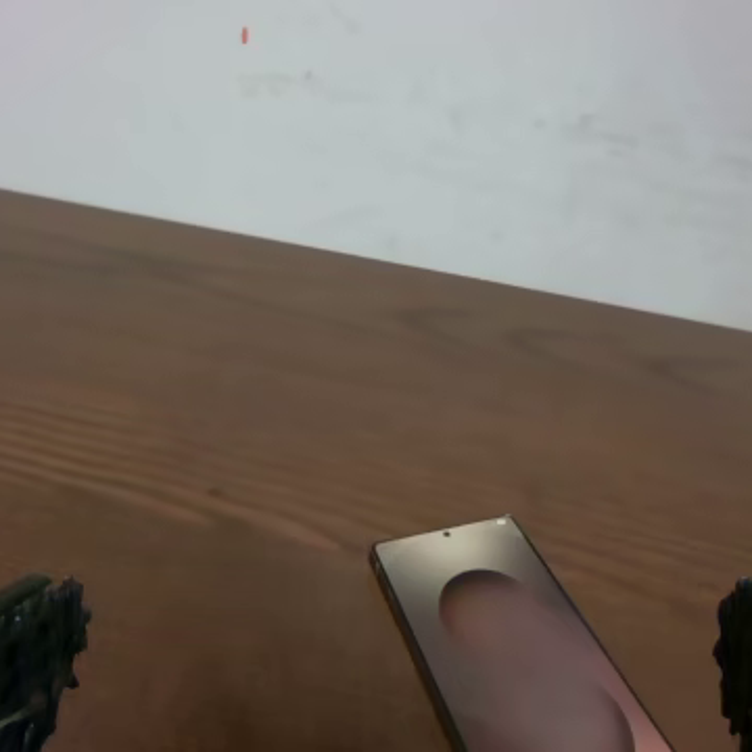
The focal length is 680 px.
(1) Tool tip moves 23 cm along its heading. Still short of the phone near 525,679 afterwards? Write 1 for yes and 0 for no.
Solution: 0
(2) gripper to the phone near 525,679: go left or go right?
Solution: right
